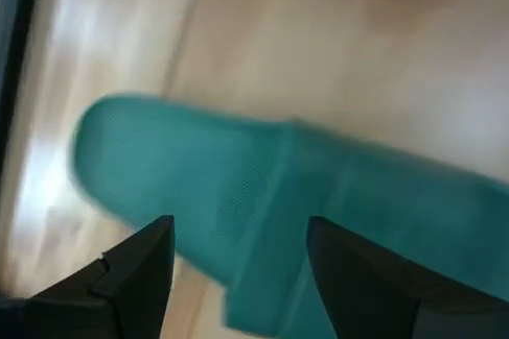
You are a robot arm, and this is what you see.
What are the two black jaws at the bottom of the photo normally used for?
They are normally used for grasping and picking up objects.
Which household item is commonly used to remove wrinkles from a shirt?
A clothes iron.
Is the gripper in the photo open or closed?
It is open.
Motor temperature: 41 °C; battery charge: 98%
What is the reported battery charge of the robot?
98%
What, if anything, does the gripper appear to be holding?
The gripper does not appear to be holding anything.
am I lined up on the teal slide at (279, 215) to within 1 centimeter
no
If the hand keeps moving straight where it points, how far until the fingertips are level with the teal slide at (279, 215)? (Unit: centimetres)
3.0 centimeters
